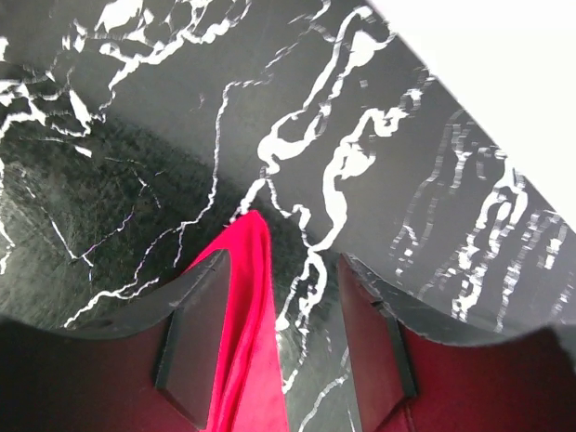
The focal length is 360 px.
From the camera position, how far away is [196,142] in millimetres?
165

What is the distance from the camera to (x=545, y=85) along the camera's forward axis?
0.266 m

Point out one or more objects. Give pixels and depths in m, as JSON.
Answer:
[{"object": "crimson fabric", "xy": [248, 270], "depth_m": 0.176}]

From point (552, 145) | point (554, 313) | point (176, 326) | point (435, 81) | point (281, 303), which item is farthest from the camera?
point (554, 313)

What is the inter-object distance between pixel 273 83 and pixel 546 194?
24.8 cm

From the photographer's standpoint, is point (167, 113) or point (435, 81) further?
point (435, 81)

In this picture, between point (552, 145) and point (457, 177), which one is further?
point (552, 145)

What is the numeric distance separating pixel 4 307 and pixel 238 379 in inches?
4.13

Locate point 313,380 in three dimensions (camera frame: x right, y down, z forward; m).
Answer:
(0.015, 0.094, 0.206)

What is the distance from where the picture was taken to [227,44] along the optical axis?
167mm

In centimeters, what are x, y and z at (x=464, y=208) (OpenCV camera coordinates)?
(12.1, -0.5, 24.8)

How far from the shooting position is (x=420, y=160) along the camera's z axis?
226 mm

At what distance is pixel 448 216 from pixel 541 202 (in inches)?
4.22

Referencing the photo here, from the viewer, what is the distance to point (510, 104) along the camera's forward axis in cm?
25.6

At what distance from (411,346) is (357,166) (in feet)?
0.489

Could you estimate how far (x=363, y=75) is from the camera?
0.201 m

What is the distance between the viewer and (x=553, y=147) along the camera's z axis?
0.279m

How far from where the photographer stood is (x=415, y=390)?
6.3 centimetres
